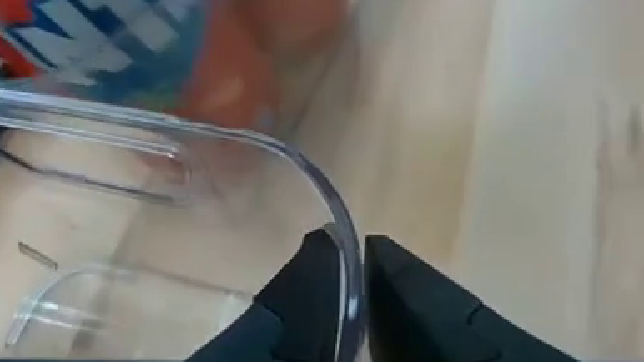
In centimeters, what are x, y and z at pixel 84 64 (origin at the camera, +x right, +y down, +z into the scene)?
(-7.1, -3.5, 15.7)

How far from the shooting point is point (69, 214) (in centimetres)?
22.3

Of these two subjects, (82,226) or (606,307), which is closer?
(606,307)

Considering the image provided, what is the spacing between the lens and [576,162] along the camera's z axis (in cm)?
18.9

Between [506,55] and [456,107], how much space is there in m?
0.031

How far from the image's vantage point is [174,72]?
0.174 metres

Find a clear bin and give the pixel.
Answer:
(124, 135)

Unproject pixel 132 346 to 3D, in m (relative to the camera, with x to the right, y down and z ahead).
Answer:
(-0.068, 0.059, 0.191)

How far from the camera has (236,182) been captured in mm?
211

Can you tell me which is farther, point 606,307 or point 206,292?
point 206,292

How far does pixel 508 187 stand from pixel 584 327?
0.050 m

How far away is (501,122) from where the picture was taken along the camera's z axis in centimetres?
20.1

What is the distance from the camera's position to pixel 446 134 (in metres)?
0.204

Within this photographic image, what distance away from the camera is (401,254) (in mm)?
95

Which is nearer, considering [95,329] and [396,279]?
[396,279]

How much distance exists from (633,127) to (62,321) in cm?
21.9

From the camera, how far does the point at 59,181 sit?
231 millimetres
